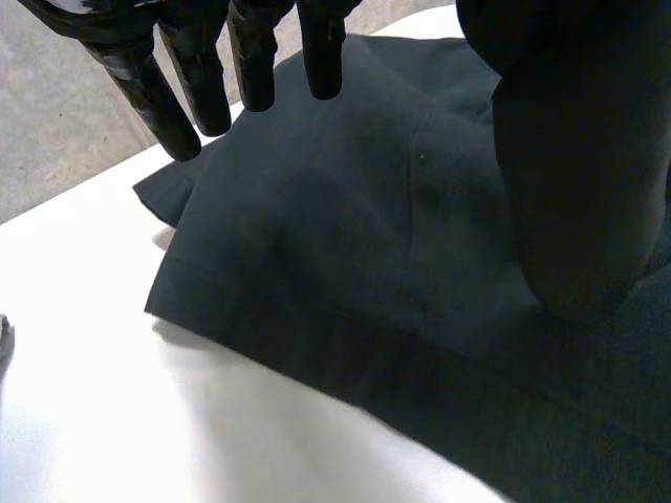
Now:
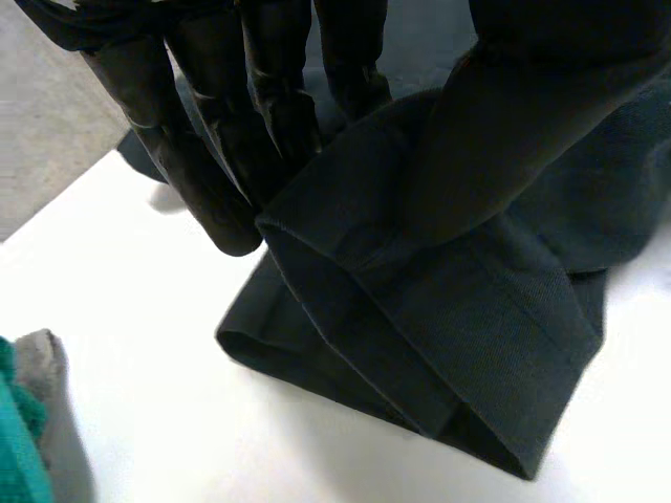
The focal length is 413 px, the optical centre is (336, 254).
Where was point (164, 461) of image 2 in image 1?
[82, 476]
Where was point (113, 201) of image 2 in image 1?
[112, 205]
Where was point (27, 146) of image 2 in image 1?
[43, 141]
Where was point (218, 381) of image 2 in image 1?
[168, 394]
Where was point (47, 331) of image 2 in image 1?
[4, 318]
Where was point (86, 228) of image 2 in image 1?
[77, 226]
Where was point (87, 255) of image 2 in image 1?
[70, 250]
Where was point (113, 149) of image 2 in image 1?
[127, 160]
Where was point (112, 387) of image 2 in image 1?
[52, 384]
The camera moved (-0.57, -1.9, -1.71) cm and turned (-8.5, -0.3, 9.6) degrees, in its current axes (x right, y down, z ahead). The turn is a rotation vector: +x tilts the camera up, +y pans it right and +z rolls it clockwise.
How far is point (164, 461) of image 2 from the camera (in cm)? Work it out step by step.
Match in image 1: (82, 476)
Lens distortion: small
With the camera's turn undone = (82, 476) rotated by (8.5, 0.3, -9.6) degrees = (135, 437)
Disparity in x = 135 - 164 = -29 px
Pixels from centre = 135 - 336 = -201 px
Depth = (focal length * move right - pixels from centre * move ahead) / disparity = (413 * (-0.57) - (-201) * (-1.71)) / (-29) = (-235.41 - 343.71) / (-29) = -579.12 / (-29) = 20.0 cm
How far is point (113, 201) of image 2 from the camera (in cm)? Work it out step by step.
Match in image 1: (112, 205)
Lens distortion: small
With the camera's turn undone = (112, 205) rotated by (8.5, 0.3, -9.6) degrees = (100, 181)
Disparity in y = 181 - 201 = -20 px
Pixels from centre = 181 - 254 = -73 px
Depth = (focal length * move down - pixels from centre * move ahead) / disparity = (413 * (-1.9) - (-73) * (-1.71)) / (-20) = (-784.7 - 124.83) / (-20) = -909.53 / (-20) = 45.5 cm
